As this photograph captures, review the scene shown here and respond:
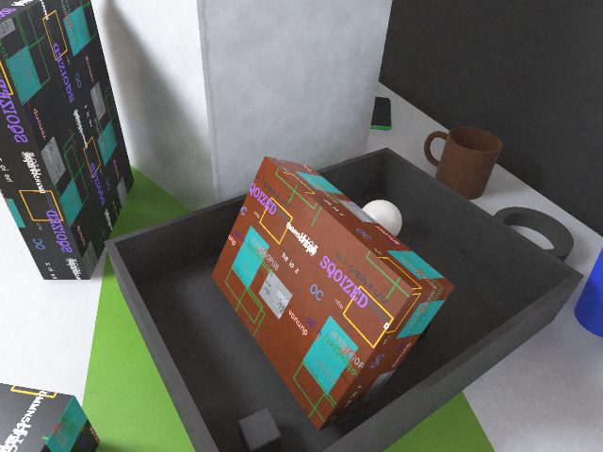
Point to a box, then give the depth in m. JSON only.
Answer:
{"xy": [324, 290], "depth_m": 0.355}

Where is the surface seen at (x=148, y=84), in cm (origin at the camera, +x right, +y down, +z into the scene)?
(-19.0, -17.6, 53.2)

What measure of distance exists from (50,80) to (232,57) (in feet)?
0.579

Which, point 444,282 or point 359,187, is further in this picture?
point 359,187

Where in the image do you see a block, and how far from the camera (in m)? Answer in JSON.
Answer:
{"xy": [260, 432], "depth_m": 0.348}

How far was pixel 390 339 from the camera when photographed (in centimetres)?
32.4

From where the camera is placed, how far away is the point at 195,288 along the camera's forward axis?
497mm

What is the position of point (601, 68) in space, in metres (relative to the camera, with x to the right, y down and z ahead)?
(0.408, -0.214, 0.583)

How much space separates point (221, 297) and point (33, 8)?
0.328 meters

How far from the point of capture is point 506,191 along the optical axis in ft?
2.277

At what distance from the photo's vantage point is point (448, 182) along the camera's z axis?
2.183 feet

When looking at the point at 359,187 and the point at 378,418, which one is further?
the point at 359,187

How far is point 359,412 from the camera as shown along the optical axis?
0.385 meters

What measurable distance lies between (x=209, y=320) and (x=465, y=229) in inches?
13.16

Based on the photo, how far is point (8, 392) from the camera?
0.315m

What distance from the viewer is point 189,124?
0.507 meters

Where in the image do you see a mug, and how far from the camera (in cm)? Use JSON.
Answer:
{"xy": [464, 162], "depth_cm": 63.2}

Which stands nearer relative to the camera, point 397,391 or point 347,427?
point 347,427

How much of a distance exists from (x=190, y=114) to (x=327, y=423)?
1.171 ft

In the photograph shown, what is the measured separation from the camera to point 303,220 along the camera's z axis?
14.84 inches
